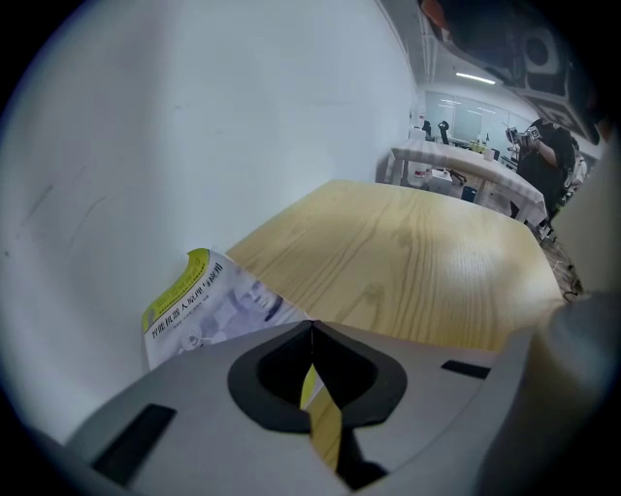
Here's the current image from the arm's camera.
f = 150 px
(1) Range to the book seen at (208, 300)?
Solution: 0.173m
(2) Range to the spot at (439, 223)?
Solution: 0.233m
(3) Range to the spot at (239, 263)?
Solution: 0.245m
